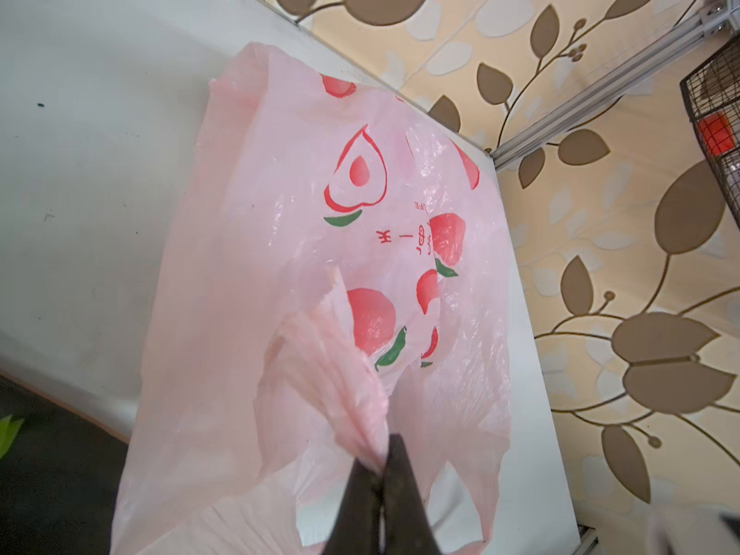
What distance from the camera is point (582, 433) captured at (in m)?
0.564

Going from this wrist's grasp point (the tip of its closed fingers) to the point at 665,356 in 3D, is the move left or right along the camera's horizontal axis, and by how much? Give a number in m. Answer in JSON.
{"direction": "right", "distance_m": 0.482}

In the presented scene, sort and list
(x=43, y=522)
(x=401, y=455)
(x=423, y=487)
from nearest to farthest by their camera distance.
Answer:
(x=401, y=455) → (x=43, y=522) → (x=423, y=487)

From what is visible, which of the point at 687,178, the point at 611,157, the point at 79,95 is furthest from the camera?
the point at 611,157

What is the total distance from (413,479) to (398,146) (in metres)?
0.240

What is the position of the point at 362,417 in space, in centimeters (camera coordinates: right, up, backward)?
(-0.2, -3.6, -8.5)

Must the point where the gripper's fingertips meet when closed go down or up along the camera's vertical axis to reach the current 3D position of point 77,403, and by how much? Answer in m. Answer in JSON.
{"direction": "down", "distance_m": 0.021}

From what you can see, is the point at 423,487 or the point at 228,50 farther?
the point at 228,50

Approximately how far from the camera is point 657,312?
497 mm

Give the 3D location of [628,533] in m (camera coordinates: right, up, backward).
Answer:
(0.434, -0.401, -0.495)

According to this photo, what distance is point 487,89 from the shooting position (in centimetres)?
57.4

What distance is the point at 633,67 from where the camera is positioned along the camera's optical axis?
53.5cm

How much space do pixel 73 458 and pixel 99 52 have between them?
284 mm

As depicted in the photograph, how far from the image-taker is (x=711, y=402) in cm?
43.7

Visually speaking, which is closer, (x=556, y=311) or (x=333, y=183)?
(x=333, y=183)

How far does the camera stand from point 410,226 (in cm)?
25.3

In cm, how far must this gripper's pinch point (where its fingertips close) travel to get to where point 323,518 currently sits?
22.4

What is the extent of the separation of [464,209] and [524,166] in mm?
527

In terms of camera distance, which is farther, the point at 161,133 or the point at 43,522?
the point at 161,133

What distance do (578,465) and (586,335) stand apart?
0.747 feet

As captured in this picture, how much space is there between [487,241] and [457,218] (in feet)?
0.138

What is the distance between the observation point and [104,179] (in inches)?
9.48

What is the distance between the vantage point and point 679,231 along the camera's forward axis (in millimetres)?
485

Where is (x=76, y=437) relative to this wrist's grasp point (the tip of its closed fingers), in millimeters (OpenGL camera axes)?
(-166, -32, -86)

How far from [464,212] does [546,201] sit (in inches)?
18.83

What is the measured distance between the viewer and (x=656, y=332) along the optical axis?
0.494 meters

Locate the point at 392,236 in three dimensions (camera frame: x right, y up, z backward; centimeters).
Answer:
(1.8, 3.0, -24.1)
